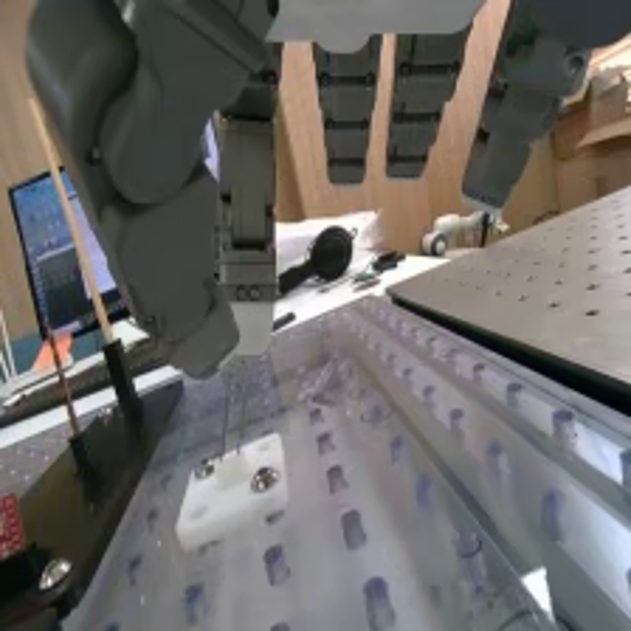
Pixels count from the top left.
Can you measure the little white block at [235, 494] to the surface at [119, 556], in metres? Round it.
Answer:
0.05 metres
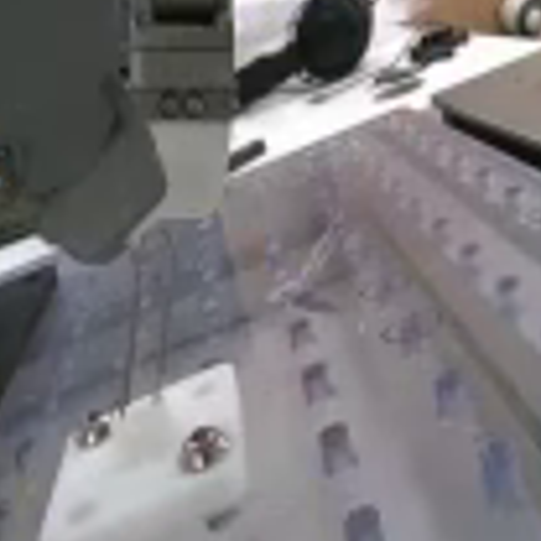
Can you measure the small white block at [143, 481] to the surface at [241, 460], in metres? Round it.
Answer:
0.02 metres
